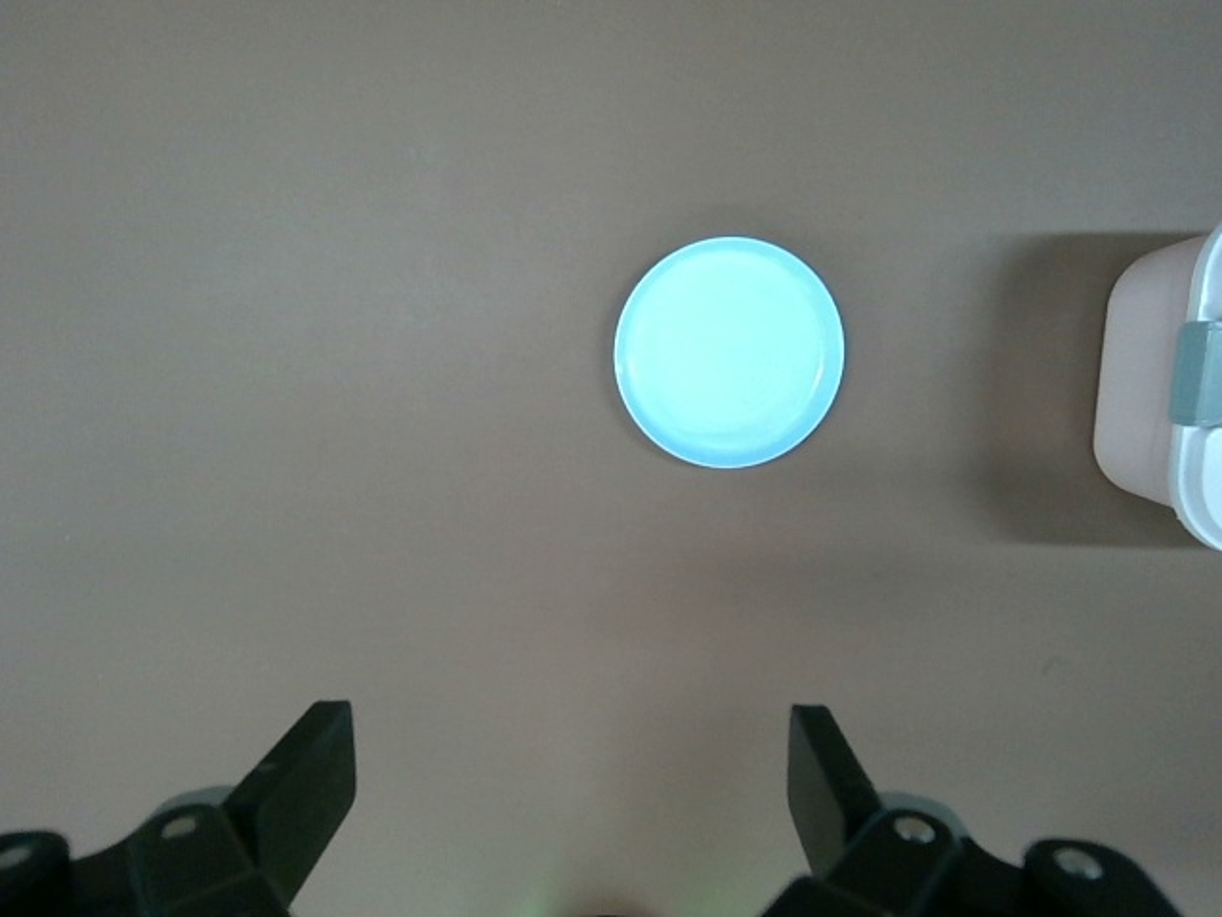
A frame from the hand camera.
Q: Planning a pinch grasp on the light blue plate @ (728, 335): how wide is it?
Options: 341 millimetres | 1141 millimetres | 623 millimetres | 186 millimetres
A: 186 millimetres
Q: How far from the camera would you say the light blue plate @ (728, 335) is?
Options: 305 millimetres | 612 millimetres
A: 612 millimetres
